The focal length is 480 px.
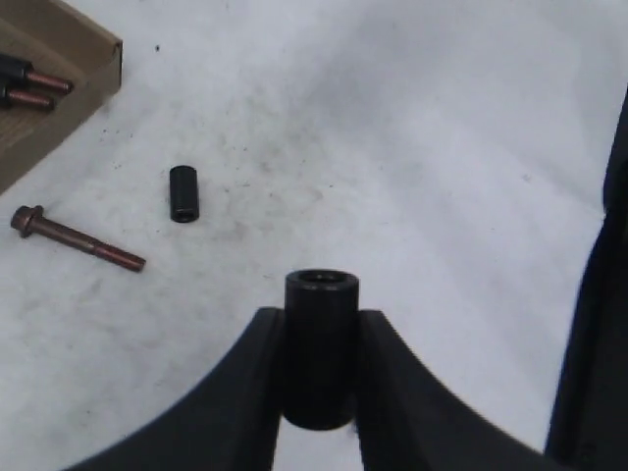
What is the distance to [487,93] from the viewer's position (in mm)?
466

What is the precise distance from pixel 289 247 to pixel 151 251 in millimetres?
89

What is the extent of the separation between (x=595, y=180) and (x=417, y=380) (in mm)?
452

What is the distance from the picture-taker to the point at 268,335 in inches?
3.89

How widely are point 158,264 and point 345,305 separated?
215mm

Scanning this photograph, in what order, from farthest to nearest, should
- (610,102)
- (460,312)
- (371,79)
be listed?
(610,102) > (371,79) > (460,312)

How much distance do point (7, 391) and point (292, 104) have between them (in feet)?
0.866

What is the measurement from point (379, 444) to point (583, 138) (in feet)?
1.584

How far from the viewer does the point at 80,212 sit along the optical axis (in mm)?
296

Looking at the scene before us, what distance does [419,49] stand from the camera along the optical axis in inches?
18.24

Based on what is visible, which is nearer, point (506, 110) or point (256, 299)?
point (256, 299)

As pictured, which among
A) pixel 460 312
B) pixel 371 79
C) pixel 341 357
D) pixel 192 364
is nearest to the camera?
pixel 341 357

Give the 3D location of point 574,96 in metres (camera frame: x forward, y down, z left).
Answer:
(0.508, -0.122, -0.269)

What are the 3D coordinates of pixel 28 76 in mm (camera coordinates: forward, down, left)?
(312, -88, 182)

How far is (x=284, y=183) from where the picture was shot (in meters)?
0.351

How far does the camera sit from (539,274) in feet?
1.267

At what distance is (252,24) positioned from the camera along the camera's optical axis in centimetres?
41.1

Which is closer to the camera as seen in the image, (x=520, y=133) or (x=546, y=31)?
(x=520, y=133)

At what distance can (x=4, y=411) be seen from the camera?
0.239 m

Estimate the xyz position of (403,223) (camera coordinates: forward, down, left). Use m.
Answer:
(0.368, 0.007, -0.068)

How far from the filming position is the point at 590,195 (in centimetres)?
44.6

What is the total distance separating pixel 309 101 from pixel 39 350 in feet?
0.834
